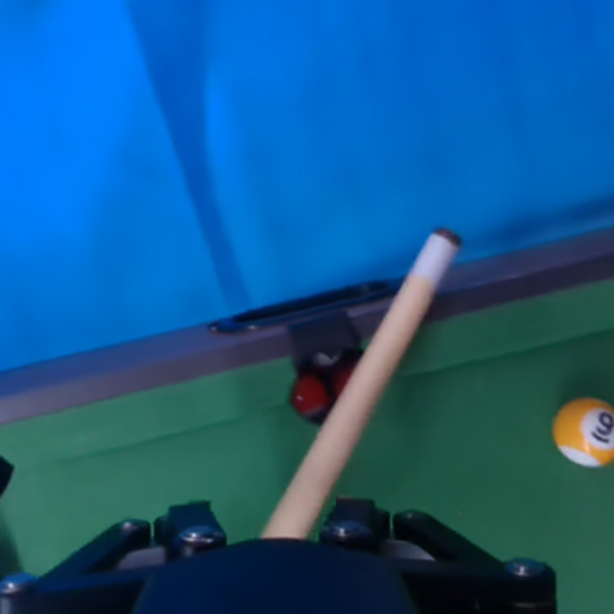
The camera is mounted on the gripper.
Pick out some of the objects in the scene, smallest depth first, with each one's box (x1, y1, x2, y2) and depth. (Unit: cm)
1. red billiard ball: [290, 372, 333, 423]; 32.0 cm
2. red billiard ball: [331, 362, 356, 397]; 32.5 cm

